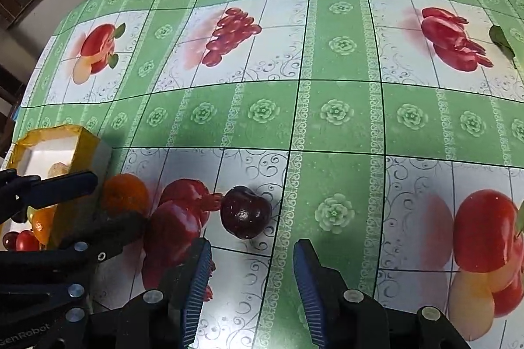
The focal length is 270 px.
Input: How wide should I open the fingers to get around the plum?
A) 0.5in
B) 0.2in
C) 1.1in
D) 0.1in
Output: C
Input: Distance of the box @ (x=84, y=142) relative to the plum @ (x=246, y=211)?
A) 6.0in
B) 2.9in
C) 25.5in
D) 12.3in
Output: A
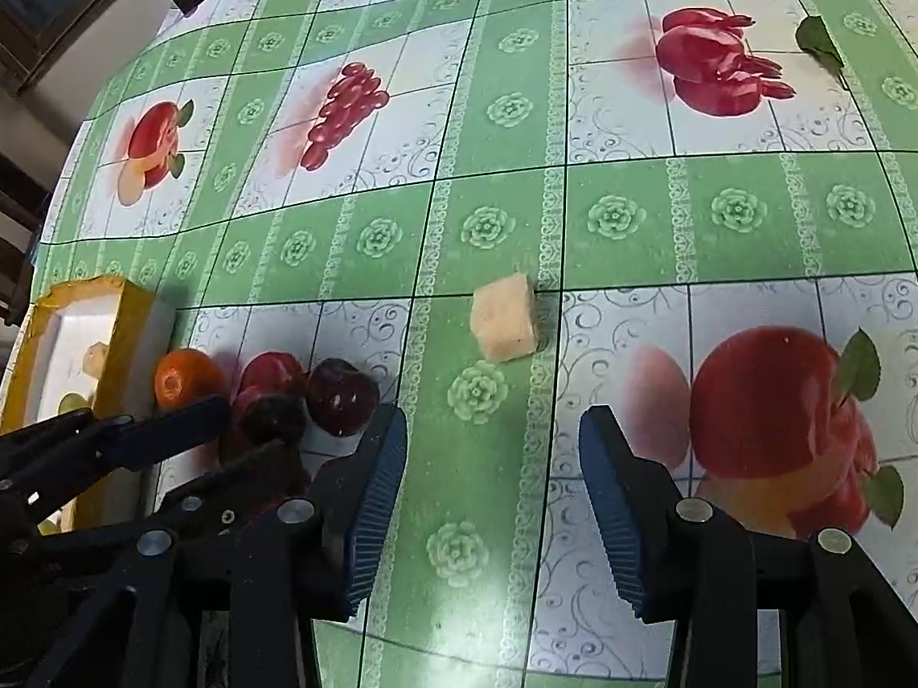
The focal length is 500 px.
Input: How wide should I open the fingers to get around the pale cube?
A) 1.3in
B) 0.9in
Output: B
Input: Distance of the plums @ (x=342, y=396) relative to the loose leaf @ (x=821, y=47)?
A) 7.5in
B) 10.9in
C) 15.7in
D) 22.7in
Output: B
